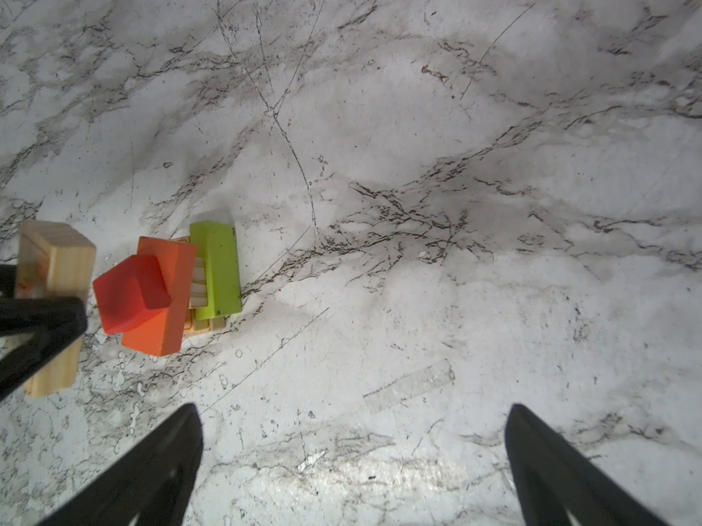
How far above or below the gripper's pointing line is the tan wood block at (70, 272) in the wrist camera image? Reply in plain English.
Answer: I'd say 2.5 cm up.
How far must the fingertips go to be at the red cube at (131, 295)? Reply in plain English.
Answer: 13.4 cm from the fingertips.
Is the lime-green bar at (214, 269) less than 7 cm away from the gripper tips or not? Return a boolean.
Answer: false
From the wrist camera, does the tan wood block at (70, 272) show up left or right of the gripper? Reply in plain English.
Answer: I'd say left.
how far left-right is the orange bar at (165, 302) relative to the hand
Reply in plain English.
Answer: Estimate: 10.1 cm to the left.
Would the tan wood block at (70, 272) remain out ahead of the end effector after it moves 9 cm forward? Return a boolean.
Answer: false
